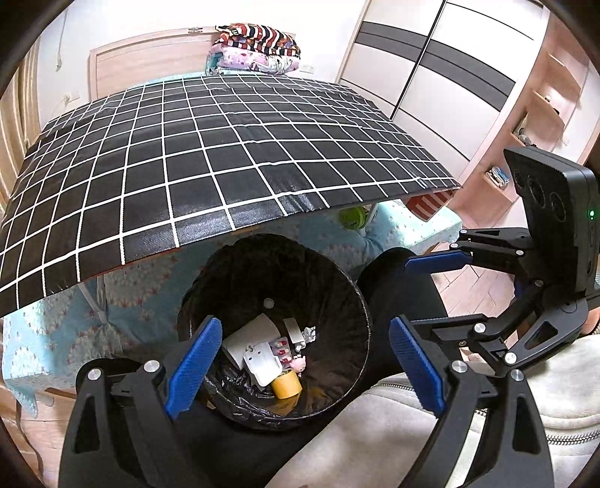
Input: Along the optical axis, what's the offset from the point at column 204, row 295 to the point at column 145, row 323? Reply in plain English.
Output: From the camera, the point at column 145, row 323 is more distant than the point at column 204, row 295 by 85 mm.
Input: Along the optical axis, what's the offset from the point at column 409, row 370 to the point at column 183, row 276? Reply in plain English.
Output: From the camera, the point at column 183, row 276 is more distant than the point at column 409, row 370 by 321 mm.
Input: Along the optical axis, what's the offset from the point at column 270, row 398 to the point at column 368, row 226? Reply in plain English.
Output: From the camera, the point at column 368, row 226 is more distant than the point at column 270, row 398 by 311 mm.
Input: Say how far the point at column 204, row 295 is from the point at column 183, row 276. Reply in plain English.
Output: Taking depth into account, the point at column 204, row 295 and the point at column 183, row 276 are 193 mm apart.
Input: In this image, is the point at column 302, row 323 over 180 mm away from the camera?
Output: yes
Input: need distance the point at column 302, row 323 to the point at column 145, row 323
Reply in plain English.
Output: In the real scene, the point at column 302, row 323 and the point at column 145, row 323 are separated by 301 mm, point to point.
